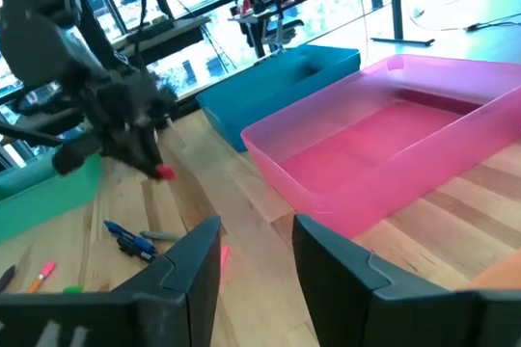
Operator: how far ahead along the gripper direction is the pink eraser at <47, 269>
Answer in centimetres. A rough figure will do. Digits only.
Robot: 24
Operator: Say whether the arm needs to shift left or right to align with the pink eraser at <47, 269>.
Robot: left
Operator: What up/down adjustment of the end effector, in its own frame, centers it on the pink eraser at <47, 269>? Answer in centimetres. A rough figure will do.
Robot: 20 down
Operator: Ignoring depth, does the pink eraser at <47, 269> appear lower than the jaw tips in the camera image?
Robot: yes
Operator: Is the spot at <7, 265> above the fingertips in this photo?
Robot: no
